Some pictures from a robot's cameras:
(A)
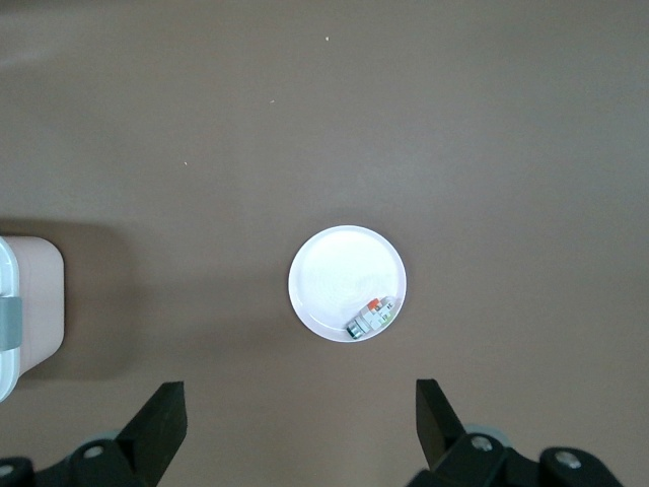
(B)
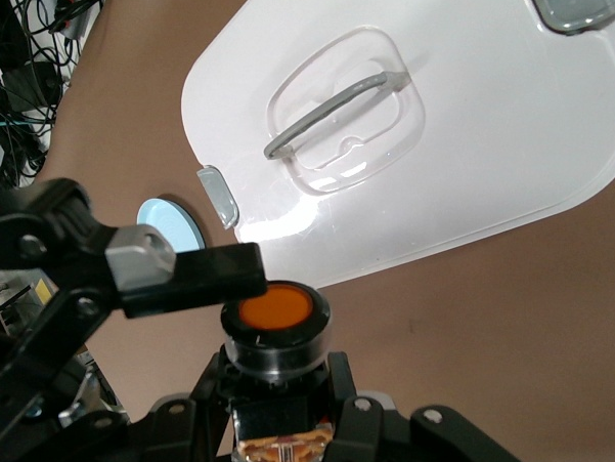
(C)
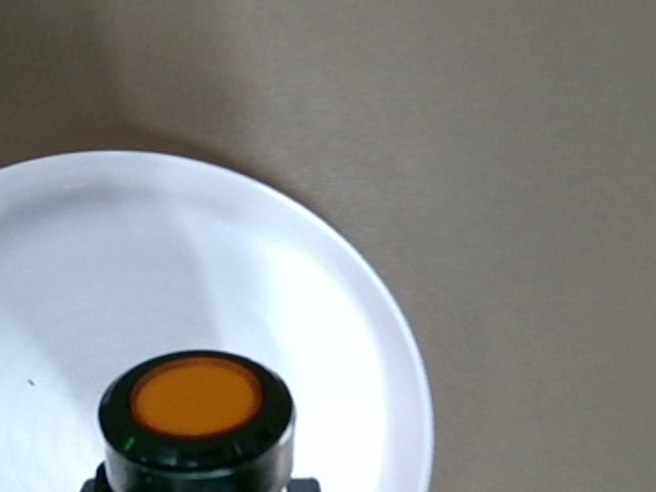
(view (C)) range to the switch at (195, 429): 0.122 m.
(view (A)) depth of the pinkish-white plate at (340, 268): 0.626 m.
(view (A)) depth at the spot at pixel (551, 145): 0.616 m.
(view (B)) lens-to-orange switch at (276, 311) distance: 0.131 m.
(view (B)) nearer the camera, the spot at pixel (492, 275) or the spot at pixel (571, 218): The spot at pixel (571, 218).
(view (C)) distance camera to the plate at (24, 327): 0.199 m.
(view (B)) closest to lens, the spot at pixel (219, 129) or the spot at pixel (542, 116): The spot at pixel (542, 116).
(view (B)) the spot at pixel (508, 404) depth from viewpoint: 0.447 m.
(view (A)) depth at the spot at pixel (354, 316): 0.631 m.
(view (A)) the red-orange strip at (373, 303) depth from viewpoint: 0.622 m.
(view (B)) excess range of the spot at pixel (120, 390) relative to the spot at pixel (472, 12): 0.895 m.
